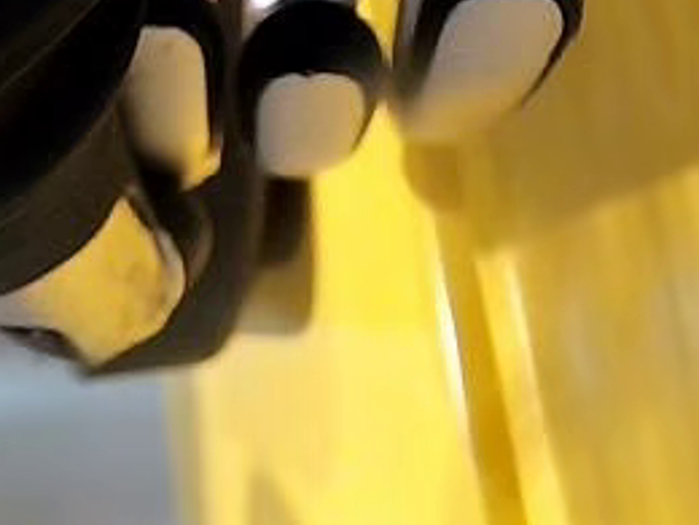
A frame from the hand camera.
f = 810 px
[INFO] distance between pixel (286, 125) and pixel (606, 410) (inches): 3
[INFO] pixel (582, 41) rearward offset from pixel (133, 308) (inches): 1
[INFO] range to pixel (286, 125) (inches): 5
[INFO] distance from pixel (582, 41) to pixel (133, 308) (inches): 4
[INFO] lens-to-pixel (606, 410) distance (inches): 6
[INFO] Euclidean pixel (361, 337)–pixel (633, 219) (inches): 2
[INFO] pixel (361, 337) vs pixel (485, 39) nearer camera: pixel (485, 39)
